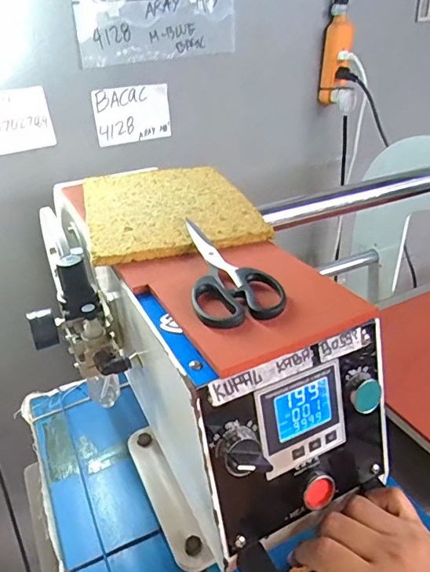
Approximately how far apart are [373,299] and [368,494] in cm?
93.0

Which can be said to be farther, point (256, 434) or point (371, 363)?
point (371, 363)

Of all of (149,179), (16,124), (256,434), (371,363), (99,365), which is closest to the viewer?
(256,434)

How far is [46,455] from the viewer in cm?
64.0

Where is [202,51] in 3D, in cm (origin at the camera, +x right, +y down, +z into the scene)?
(-2.4, -46.2, 87.2)

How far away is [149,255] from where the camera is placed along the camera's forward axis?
1.358 feet

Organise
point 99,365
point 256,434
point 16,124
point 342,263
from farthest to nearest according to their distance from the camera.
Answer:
point 342,263 > point 16,124 > point 99,365 > point 256,434

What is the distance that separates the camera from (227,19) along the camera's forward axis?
2.864 ft

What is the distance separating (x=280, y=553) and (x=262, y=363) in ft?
0.570

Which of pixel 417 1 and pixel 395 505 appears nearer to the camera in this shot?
pixel 395 505

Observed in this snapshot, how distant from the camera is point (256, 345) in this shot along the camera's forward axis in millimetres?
300

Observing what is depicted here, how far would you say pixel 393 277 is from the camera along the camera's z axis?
1.157 m

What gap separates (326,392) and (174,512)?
25.3 centimetres

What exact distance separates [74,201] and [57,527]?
0.408 metres

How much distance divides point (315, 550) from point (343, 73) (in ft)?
3.216

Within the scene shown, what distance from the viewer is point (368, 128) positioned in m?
1.014

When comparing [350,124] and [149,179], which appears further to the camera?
[350,124]

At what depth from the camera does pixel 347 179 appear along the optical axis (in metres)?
1.131

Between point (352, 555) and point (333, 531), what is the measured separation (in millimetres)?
20

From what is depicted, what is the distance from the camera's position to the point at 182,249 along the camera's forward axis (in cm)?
42.1

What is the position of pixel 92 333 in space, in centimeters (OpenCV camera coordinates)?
(-11.7, 4.5, 42.2)

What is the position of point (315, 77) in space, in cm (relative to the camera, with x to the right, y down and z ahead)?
(23.0, -47.8, 101.8)

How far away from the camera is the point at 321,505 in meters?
0.330
